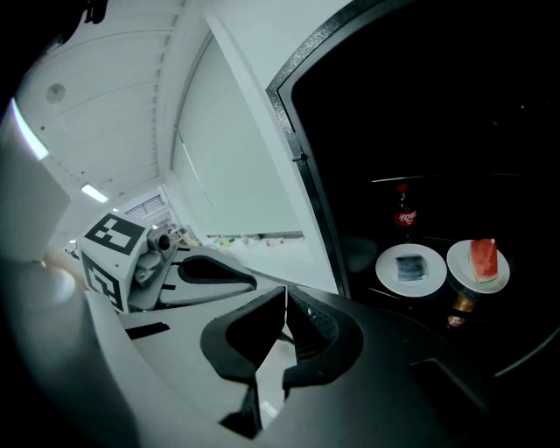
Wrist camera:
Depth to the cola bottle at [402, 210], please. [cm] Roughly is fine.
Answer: 23 centimeters
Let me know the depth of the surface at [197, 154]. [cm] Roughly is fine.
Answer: 140 centimeters
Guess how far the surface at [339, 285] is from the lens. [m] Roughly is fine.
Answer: 0.21 meters
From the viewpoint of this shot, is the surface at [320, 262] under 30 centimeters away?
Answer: no
